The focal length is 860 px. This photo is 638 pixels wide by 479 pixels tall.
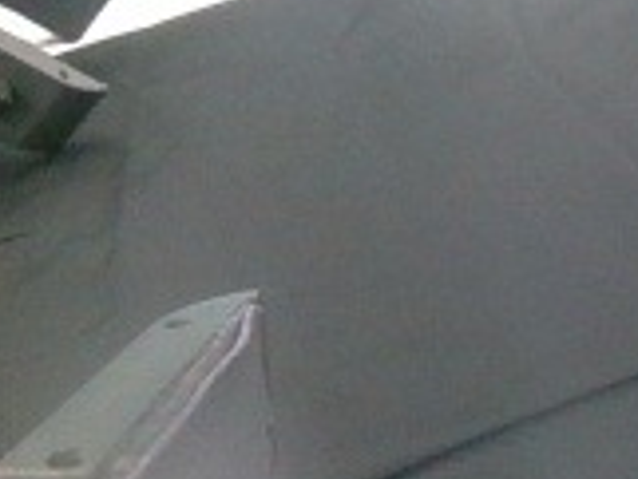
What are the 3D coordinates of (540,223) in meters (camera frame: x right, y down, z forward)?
(0.049, -0.004, 0.186)

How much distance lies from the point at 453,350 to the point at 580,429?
0.031m

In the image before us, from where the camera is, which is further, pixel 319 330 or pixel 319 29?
pixel 319 29

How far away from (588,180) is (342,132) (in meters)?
0.063

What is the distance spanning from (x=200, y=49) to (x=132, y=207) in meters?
0.059

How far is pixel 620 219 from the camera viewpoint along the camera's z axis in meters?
0.182

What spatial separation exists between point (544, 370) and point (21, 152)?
0.147 meters

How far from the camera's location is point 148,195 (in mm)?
219

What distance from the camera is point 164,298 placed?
196 mm

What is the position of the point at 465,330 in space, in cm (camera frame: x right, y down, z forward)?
(3.0, 1.8, 17.2)

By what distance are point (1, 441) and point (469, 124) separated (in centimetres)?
12.2

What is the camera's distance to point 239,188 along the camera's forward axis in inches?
8.43

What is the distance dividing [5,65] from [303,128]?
66mm

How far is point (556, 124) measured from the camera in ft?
0.675

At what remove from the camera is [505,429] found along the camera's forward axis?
6.11 inches

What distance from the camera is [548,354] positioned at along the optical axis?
16.4 cm

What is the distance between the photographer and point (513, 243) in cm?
18.4

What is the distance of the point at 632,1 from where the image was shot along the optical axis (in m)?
0.232

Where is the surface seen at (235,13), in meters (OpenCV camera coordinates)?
(-0.022, -0.065, 0.263)

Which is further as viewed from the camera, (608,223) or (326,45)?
(326,45)

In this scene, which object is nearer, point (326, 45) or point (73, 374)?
point (73, 374)
